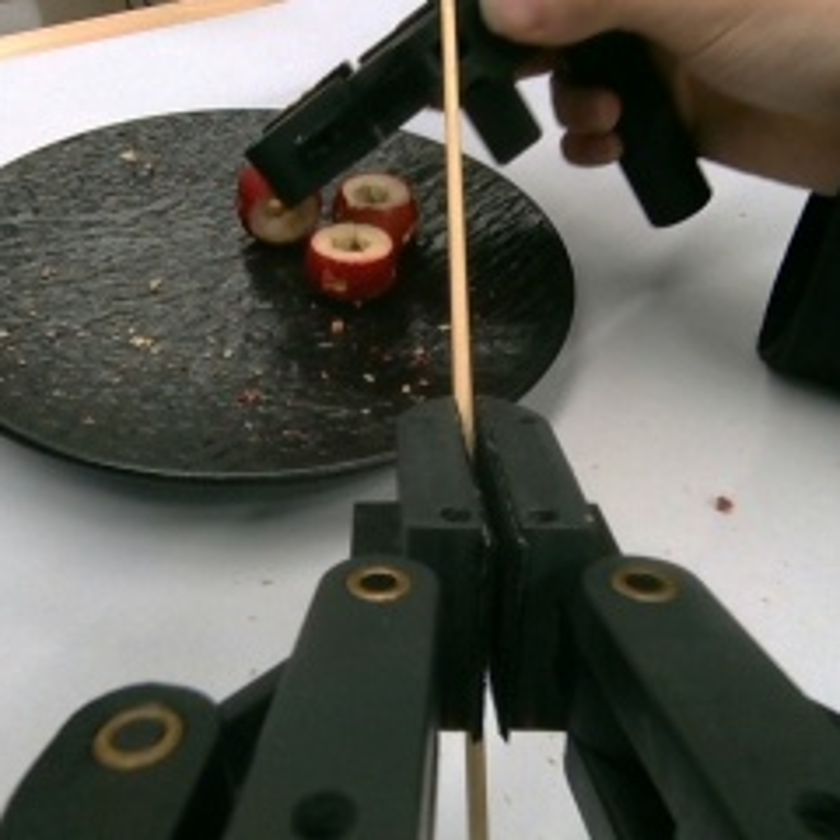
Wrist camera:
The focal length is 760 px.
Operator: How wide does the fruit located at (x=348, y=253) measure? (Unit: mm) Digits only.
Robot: 29
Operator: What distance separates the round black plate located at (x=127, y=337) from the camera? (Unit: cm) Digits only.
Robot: 22.9
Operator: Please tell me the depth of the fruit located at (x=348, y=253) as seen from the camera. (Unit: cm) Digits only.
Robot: 24.2
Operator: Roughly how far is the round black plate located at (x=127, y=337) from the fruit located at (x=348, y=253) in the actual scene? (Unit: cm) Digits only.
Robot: 7.3
